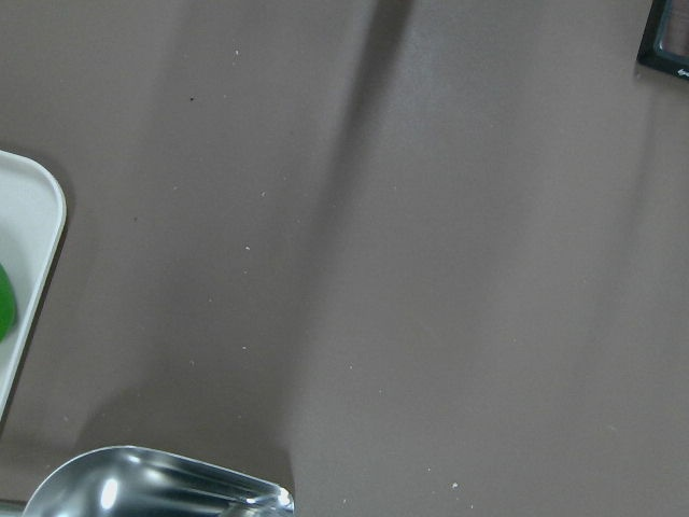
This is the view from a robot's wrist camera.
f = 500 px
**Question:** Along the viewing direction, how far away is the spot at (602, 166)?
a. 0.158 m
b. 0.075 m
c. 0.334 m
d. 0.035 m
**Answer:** c

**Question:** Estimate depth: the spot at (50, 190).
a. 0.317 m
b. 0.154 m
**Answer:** a

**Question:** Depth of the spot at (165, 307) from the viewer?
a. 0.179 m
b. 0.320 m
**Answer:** b

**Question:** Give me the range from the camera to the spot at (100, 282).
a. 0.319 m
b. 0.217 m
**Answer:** a

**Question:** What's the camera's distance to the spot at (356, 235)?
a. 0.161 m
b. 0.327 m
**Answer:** b

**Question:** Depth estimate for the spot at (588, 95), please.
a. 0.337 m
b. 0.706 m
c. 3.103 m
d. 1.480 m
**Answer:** a

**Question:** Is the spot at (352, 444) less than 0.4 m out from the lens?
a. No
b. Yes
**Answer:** b

